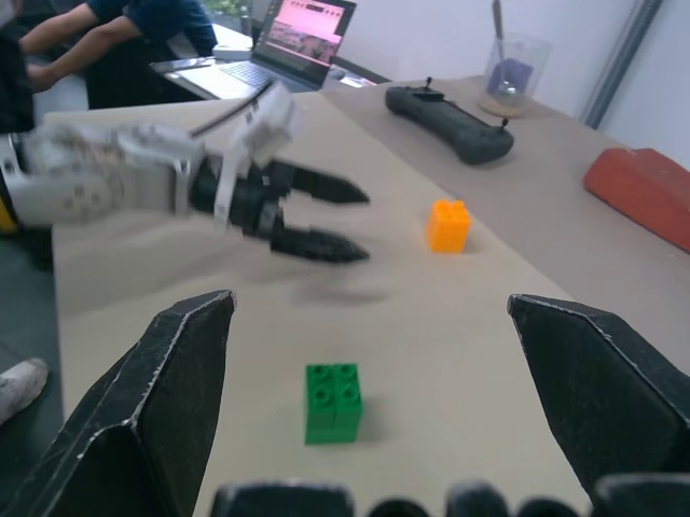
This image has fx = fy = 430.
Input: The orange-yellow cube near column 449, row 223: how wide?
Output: ~0.039 m
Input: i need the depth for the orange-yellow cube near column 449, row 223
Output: ~0.390 m
